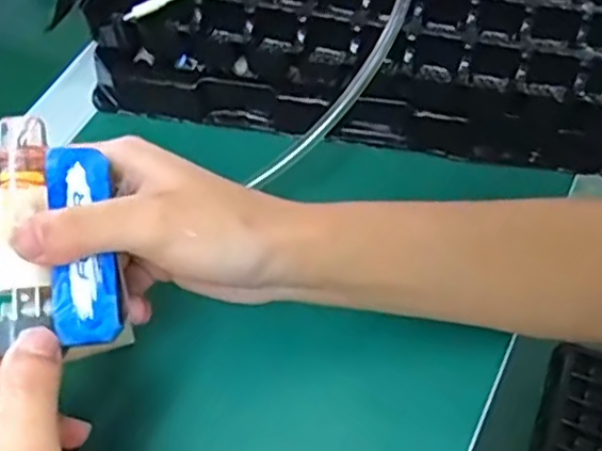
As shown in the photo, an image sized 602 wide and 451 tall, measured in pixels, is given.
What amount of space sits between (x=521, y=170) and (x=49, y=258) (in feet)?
0.96

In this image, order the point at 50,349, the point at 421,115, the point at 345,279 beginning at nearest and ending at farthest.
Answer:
1. the point at 50,349
2. the point at 345,279
3. the point at 421,115

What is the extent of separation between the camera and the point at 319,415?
0.37m

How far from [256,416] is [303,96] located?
19.2 centimetres

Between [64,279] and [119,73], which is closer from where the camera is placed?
[64,279]

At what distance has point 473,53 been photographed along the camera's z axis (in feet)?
1.38

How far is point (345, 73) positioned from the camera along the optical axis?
1.416 feet

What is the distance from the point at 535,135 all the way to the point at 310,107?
136 millimetres

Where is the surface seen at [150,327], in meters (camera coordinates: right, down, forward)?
(-0.081, 0.055, 0.392)

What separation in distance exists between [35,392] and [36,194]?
79 millimetres

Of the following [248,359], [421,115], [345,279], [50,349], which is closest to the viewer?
[50,349]

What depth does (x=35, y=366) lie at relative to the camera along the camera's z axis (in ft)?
0.85

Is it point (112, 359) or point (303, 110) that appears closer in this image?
point (112, 359)

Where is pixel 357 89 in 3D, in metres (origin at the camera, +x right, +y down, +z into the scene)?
(0.034, -0.081, 0.428)

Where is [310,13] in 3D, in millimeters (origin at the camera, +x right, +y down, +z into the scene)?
(6, -126, 426)

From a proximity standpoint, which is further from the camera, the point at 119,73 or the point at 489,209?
the point at 119,73

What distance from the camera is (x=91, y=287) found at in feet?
0.93

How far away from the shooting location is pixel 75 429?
0.969 feet

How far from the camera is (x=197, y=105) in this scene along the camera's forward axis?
460 millimetres

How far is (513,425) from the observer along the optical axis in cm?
101.2

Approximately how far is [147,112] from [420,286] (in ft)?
0.74

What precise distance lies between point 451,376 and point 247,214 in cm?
14.2

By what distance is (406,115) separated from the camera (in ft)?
1.43
